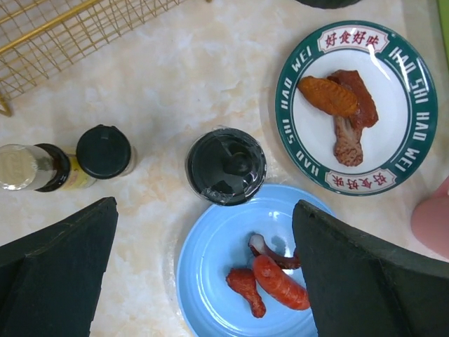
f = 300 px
Looking at the dark-lidded jar at column 38, row 168 and the blue plate at column 215, row 309, the one lying farther from the gripper's fingertips is the blue plate.
Carrying the black-lidded jar at column 106, row 154 to the dark-lidded jar at column 38, row 168 means a horizontal move to the left in the frame.
the depth move for the blue plate at column 215, row 309 to reach the black-lidded jar at column 106, row 154, relative to the camera, is closer
